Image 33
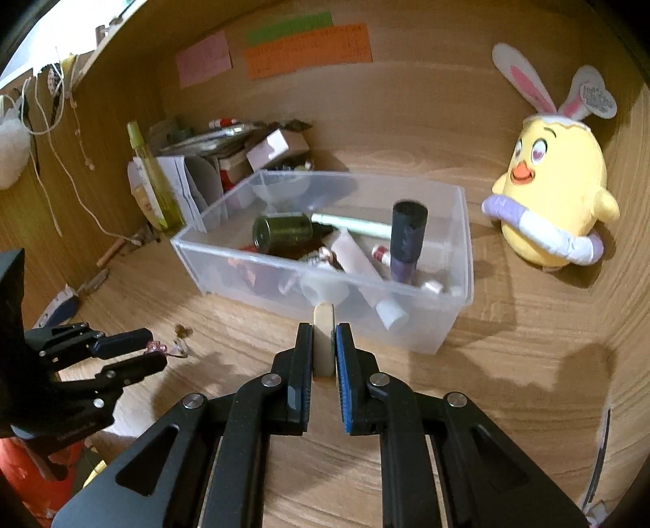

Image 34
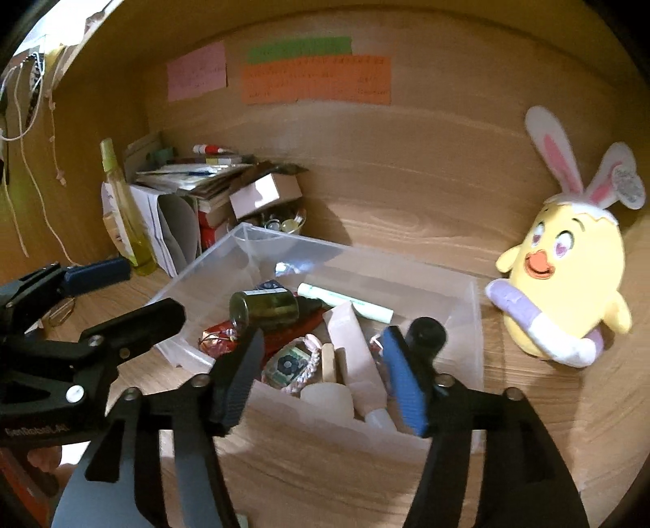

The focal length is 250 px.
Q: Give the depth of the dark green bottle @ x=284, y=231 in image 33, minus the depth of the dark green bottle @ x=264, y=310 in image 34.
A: 4.3 centimeters
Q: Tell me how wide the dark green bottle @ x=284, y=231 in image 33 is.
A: about 3.7 centimeters
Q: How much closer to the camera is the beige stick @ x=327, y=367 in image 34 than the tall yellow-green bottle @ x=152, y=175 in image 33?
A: 12.5 centimeters
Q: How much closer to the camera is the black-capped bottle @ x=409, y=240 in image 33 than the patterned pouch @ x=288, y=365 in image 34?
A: 3.0 centimeters
